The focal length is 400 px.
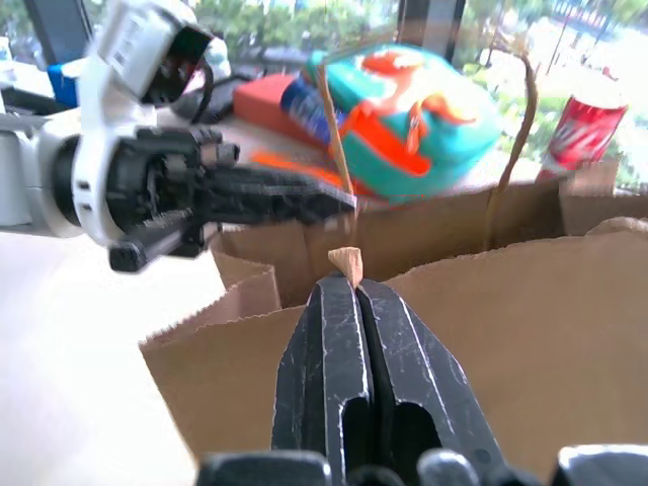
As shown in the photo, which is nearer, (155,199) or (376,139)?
(155,199)

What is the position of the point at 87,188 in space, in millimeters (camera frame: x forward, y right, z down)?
(187, -109, -26)

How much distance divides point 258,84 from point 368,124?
289mm

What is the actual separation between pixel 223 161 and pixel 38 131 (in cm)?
8.9

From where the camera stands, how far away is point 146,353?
116mm

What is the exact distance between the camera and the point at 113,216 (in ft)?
0.636

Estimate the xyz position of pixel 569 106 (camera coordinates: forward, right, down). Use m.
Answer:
(0.436, 0.274, -0.151)

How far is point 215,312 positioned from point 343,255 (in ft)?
0.173

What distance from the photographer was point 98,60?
17.9cm

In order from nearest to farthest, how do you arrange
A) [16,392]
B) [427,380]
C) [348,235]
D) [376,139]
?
[427,380]
[348,235]
[16,392]
[376,139]

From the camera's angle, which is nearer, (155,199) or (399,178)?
(155,199)

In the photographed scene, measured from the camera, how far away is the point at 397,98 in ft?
1.504

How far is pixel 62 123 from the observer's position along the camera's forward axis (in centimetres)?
20.1

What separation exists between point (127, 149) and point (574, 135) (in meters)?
0.449

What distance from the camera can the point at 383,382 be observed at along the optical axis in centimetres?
6.3

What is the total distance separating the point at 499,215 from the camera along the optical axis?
0.575 feet

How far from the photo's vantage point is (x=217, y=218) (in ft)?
0.644

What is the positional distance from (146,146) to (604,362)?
0.198 m

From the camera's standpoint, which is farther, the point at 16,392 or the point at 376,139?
the point at 376,139

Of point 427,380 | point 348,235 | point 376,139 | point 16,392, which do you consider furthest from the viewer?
point 376,139

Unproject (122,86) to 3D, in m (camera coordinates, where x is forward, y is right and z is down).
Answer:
(0.184, -0.092, -0.073)

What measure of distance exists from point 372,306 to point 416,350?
13 millimetres

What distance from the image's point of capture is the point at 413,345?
2.70 inches
